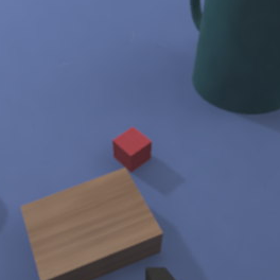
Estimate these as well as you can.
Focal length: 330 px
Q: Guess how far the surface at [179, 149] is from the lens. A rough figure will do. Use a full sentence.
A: The camera depth at the surface at [179, 149] is 278 millimetres.
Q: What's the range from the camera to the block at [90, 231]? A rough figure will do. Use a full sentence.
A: The block at [90, 231] is at a depth of 198 millimetres.
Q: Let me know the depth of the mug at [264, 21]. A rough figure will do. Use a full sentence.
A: The mug at [264, 21] sits 242 millimetres from the camera.
